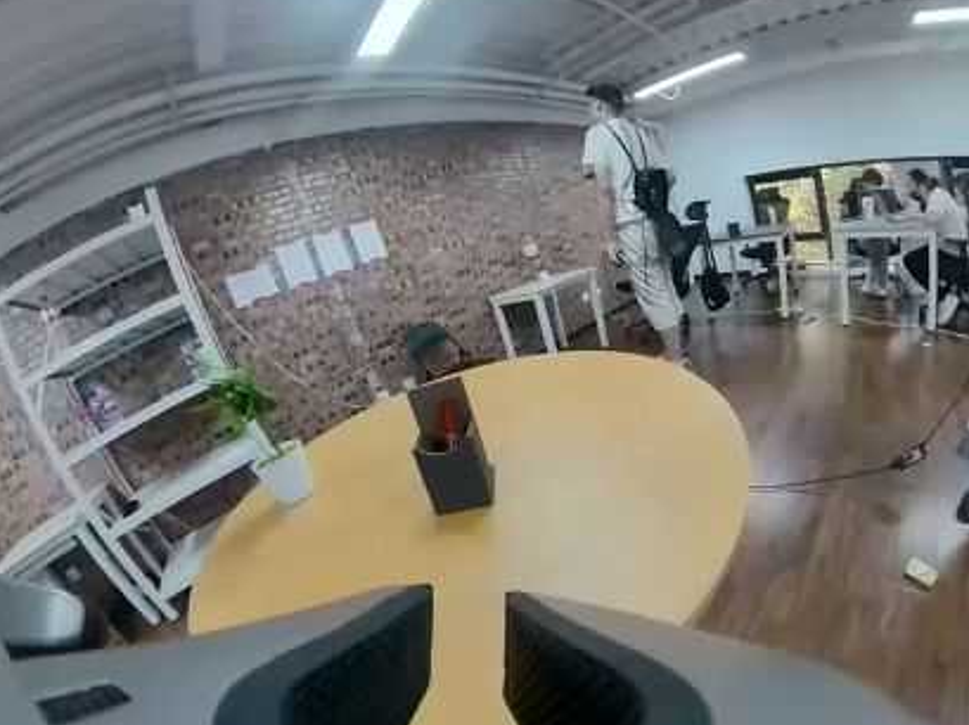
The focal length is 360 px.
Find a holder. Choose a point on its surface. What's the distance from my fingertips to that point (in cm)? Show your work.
Where the fingertips would meet: pixel (454, 586), depth ≈ 10.7 cm
Holder: pixel (453, 472), depth ≈ 45.2 cm
Ahead = object depth − fingertip depth = 45.2 − 10.7 = 34.5 cm
Right of the fingertips ≈ -2.2 cm
Down from the fingertips ≈ 1.7 cm
Distance = √(ahead² + right² + down²) = √(34.5² + (-2.2)² + 1.7²) = 34.6 cm
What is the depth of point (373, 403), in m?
2.573
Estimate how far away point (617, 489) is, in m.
0.405
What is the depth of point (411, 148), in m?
2.419
